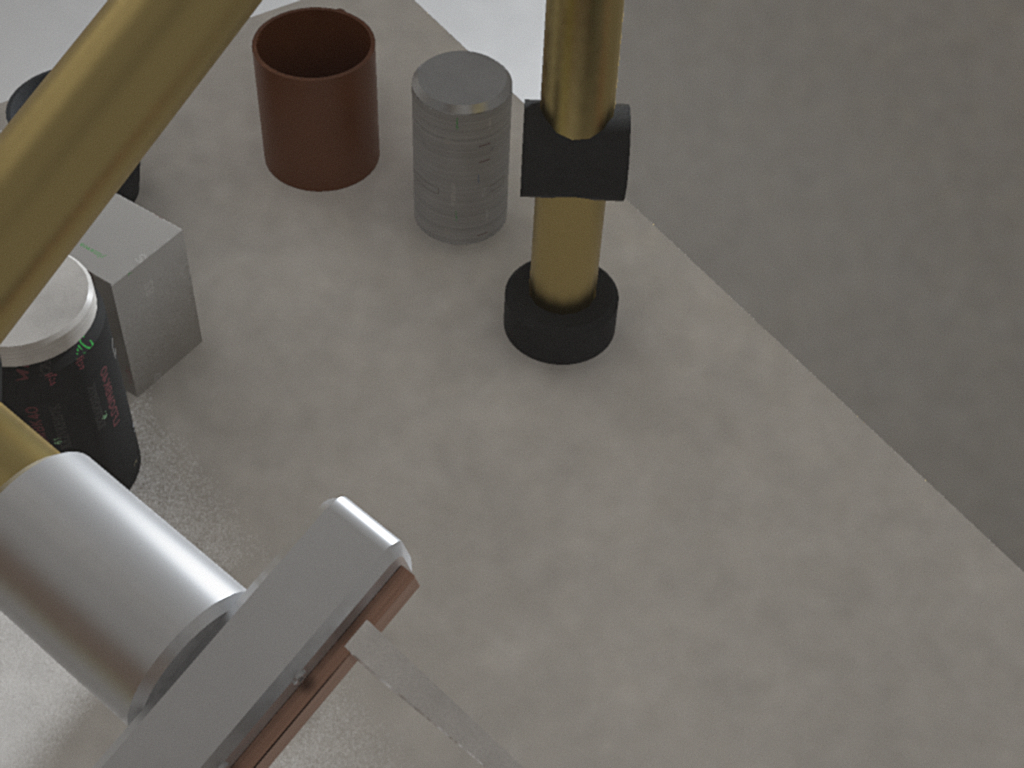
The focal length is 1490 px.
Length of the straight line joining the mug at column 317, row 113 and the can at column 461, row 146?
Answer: Around 116 mm.
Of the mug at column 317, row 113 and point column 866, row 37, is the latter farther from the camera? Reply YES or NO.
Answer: YES.
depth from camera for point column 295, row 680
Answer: Around 436 mm.
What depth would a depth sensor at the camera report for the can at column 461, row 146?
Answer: Around 969 mm.
